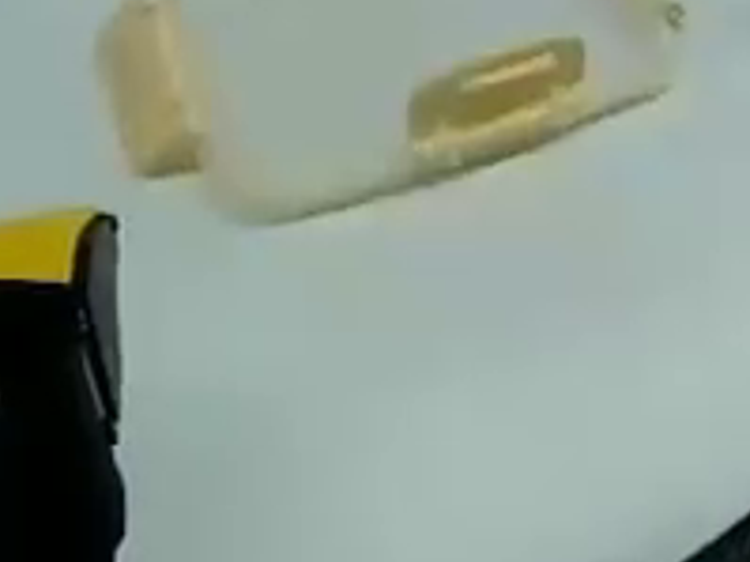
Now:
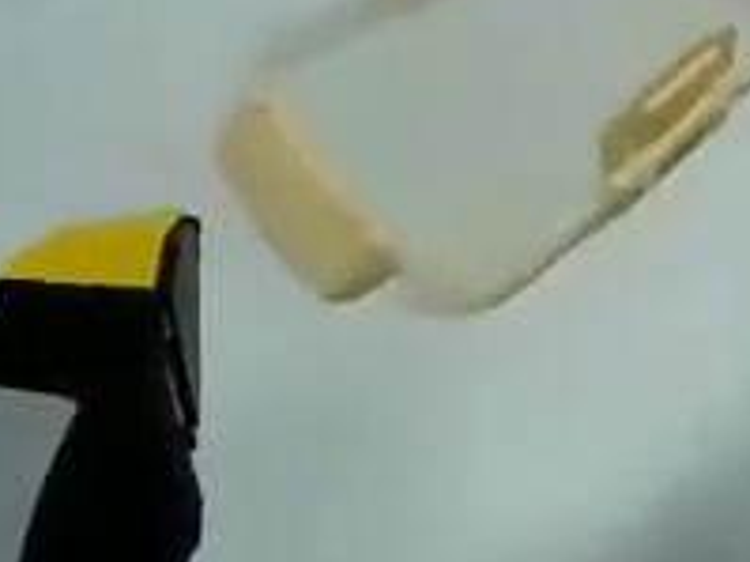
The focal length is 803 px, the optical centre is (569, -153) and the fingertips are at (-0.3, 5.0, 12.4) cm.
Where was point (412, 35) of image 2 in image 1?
out of view
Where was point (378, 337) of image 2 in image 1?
[168, 216]
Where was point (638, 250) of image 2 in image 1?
[440, 221]
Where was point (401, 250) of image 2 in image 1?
[208, 149]
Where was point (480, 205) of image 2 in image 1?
[302, 139]
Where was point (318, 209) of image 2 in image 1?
[159, 98]
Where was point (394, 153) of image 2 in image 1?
[246, 76]
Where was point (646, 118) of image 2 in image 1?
[462, 98]
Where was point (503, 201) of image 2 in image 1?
[323, 141]
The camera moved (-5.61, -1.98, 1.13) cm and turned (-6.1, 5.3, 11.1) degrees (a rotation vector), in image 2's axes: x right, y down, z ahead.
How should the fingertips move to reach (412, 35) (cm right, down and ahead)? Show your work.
Match in image 1: out of view, so can't triangulate
Estimated depth ≈ 25.2 cm
Right of the camera ≈ -5.1 cm
Down from the camera ≈ 6.1 cm
Offset = (right, down, depth) − fingertips = (-5.1, 6.1, 25.2) − (-0.3, 5.0, 12.4) = (-4.8, 1.1, 12.8) cm
Between the fingers? no
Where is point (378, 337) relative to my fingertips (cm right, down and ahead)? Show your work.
Match in image 1: (168, 216)
Lens distortion: too large to triangulate
Estimated depth ≈ 16.3 cm
Right of the camera ≈ -4.6 cm
Down from the camera ≈ 11.8 cm
Offset = (right, down, depth) − fingertips = (-4.6, 11.8, 16.3) − (-0.3, 5.0, 12.4) = (-4.3, 6.8, 3.9) cm
Between the fingers? no
